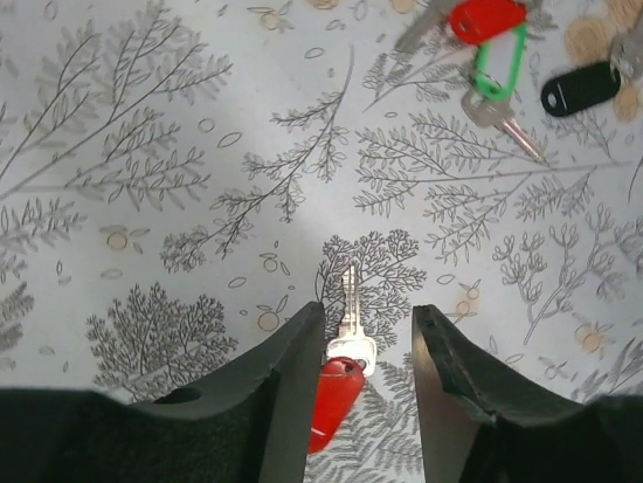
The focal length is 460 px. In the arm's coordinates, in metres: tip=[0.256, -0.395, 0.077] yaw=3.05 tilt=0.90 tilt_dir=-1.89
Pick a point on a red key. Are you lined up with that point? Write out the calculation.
Red key: at (486, 15)
Spot straight below the gripper: (328, 297)
Gap right in the image ~ 0.076 m
Gap up in the image ~ 0.136 m
Image right, in the arm's axes = (cos(yaw), sin(yaw)) = (cos(3.05), sin(3.05)) = (-0.996, 0.091)
Image up, in the arm's axes = (-sin(yaw), cos(yaw)) = (-0.091, -0.996)
Move = gap right * image right + gap up * image up = 0.076 * (-0.996, 0.091) + 0.136 * (-0.091, -0.996) = (-0.088, -0.129) m
Target = tip + move = (0.256, -0.395) + (-0.088, -0.129) = (0.168, -0.524) m
Distance to move = sqrt((-0.088)**2 + (-0.129)**2) = 0.156 m
Lined up (within 0.02 m)? 0.156 >= 0.02, so no
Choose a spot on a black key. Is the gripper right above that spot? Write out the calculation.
Black key: at (586, 88)
Spot straight below the gripper: (328, 297)
Gap right in the image ~ 0.137 m
Gap up in the image ~ 0.108 m
Image right, in the arm's axes = (cos(yaw), sin(yaw)) = (cos(3.05), sin(3.05)) = (-0.996, 0.091)
Image up, in the arm's axes = (-sin(yaw), cos(yaw)) = (-0.091, -0.996)
Move = gap right * image right + gap up * image up = 0.137 * (-0.996, 0.091) + 0.108 * (-0.091, -0.996) = (-0.146, -0.095) m
Target = tip + move = (0.256, -0.395) + (-0.146, -0.095) = (0.110, -0.490) m
Distance to move = sqrt((-0.146)**2 + (-0.095)**2) = 0.174 m
Lined up (within 0.02 m)? 0.174 >= 0.02, so no
